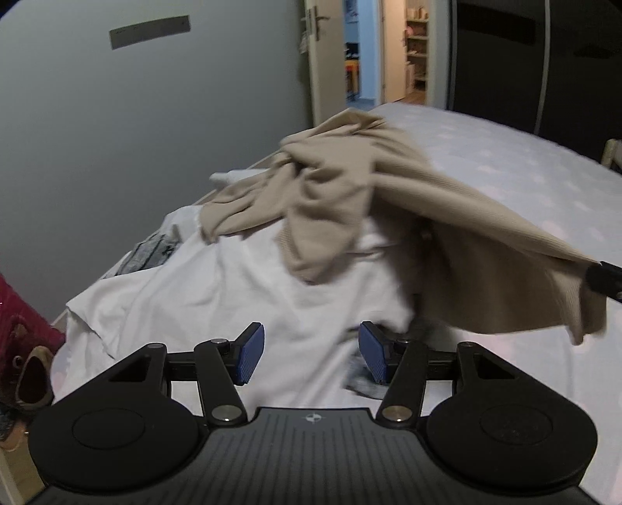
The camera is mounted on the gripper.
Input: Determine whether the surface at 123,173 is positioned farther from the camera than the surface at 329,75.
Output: no
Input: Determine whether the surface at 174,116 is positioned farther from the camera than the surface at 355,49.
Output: no
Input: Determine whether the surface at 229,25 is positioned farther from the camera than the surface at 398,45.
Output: no
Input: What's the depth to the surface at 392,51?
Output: Measured from the camera, the surface at 392,51 is 3.34 m away.
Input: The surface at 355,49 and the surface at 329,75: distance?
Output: The estimated distance from the surface at 329,75 to the surface at 355,49 is 2.21 m.
